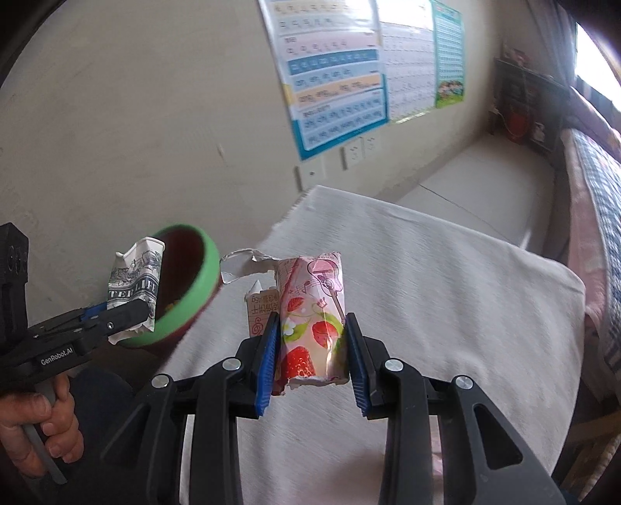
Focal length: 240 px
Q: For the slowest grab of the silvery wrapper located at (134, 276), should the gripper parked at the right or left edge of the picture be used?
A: right
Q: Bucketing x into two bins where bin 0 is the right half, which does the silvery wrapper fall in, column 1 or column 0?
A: column 1
